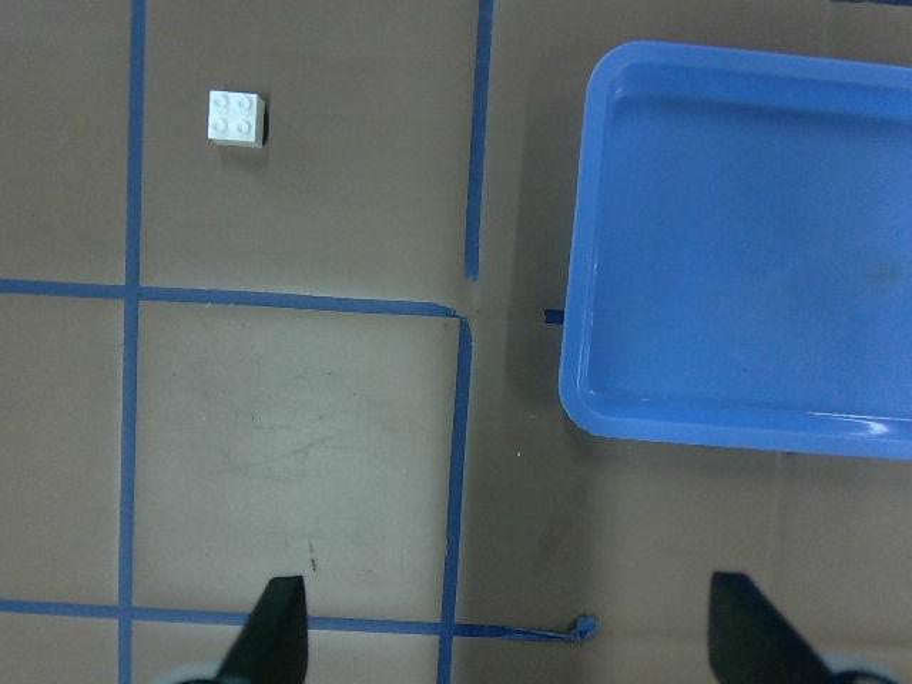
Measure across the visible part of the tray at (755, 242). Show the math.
True size ≈ 26.2 cm
Opposite edges: (732, 446), (765, 52)
Size in the image = √((765 − 732)² + (446 − 52)²) = 395 px
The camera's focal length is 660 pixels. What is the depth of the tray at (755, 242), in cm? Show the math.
Depth = focal length × true size / size in the image = 660 × 26.2 / 395 = 43.8 cm
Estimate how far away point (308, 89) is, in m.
0.46
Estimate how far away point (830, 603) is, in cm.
50.0
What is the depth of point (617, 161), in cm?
46.6
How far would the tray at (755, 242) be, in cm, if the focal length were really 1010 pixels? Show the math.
Depth = focal length × true size / size in the image = 1010 × 26.2 / 395 = 67.0 cm
